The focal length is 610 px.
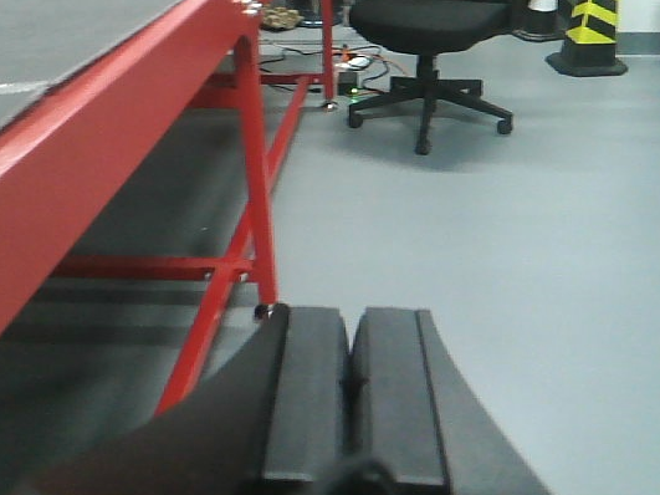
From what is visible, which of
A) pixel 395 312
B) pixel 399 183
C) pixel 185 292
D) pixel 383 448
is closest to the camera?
pixel 383 448

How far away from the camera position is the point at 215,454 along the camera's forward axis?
77 millimetres

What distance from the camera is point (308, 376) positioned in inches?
3.96

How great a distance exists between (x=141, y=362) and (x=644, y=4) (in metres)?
2.855

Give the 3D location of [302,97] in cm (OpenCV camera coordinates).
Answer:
(-10.4, -56.9, 230.5)

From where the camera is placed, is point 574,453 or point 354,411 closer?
point 354,411

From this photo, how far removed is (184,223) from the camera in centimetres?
182.9

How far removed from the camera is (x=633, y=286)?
155.7 centimetres

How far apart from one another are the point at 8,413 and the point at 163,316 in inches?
14.81

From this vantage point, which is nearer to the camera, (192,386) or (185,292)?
(192,386)

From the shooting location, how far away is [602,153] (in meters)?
2.176

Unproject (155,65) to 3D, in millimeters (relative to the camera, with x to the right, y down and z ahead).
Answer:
(-191, -201, 672)

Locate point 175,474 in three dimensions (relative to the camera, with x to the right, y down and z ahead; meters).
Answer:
(-0.017, 0.026, 0.072)

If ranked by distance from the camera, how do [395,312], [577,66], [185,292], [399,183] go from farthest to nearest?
[577,66] → [399,183] → [185,292] → [395,312]

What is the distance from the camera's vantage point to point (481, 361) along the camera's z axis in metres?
1.360

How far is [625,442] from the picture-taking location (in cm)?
118.4

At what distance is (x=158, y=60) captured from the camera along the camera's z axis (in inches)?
26.84

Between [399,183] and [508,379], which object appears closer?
[508,379]

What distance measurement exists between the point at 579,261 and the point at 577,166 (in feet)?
1.904

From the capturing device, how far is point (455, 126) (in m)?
2.395

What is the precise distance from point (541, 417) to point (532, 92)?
183.1 centimetres

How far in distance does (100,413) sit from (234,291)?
0.422 m

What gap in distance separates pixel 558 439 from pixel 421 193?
94.4cm
